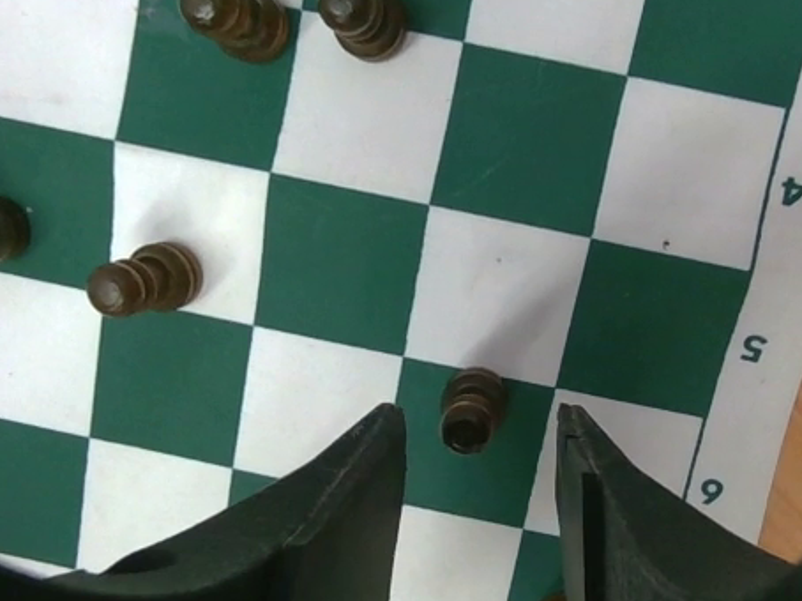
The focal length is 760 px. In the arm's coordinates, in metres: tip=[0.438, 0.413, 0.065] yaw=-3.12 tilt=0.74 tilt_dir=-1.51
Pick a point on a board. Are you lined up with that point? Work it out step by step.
Board: pixel (534, 202)
Where the gripper would land if it went straight down: (482, 410)
Offset right in the picture ≈ 0.010 m
Offset up in the picture ≈ 0.043 m
Picture right, in the arm's axes = (cos(yaw), sin(yaw)) = (cos(-3.12), sin(-3.12)) = (-1.000, -0.022)
Picture up, in the arm's axes = (-sin(yaw), cos(yaw)) = (0.022, -1.000)
Move = offset right · picture right + offset up · picture up = 0.010 · (-1.000, -0.022) + 0.043 · (0.022, -1.000) = (-0.009, -0.043) m
Target = tip + move = (0.438, 0.413) + (-0.009, -0.043) = (0.429, 0.370) m
Length of the move = √((-0.009)² + (-0.043)²) = 0.044 m
Lined up (within 0.02 m)? 0.044 ≥ 0.02, so no
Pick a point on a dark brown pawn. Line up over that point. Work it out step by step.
Dark brown pawn: pixel (232, 13)
Where the gripper would land if it went straight down: (482, 410)
Offset right in the picture ≈ -0.048 m
Offset up in the picture ≈ 0.079 m
Picture right, in the arm's axes = (cos(yaw), sin(yaw)) = (cos(-3.12), sin(-3.12)) = (-1.000, -0.022)
Picture up, in the arm's axes = (-sin(yaw), cos(yaw)) = (0.022, -1.000)
Move = offset right · picture right + offset up · picture up = -0.048 · (-1.000, -0.022) + 0.079 · (0.022, -1.000) = (0.050, -0.078) m
Target = tip + move = (0.438, 0.413) + (0.050, -0.078) = (0.488, 0.335) m
Length of the move = √(0.050² + (-0.078)²) = 0.093 m
Lined up to begin with (within 0.02 m)? 0.093 ≥ 0.02, so no
